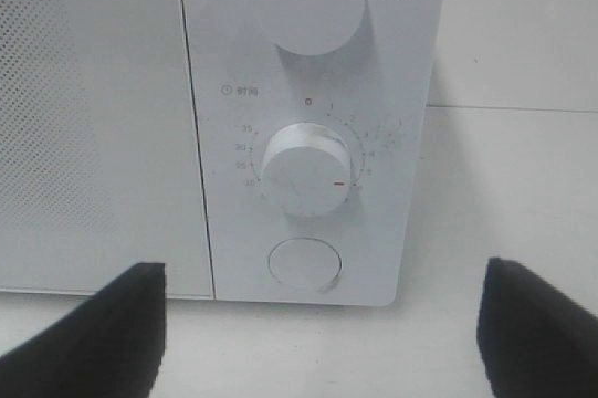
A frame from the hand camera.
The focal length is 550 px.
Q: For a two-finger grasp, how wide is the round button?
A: 3.5 centimeters
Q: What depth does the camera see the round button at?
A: 26.7 centimeters
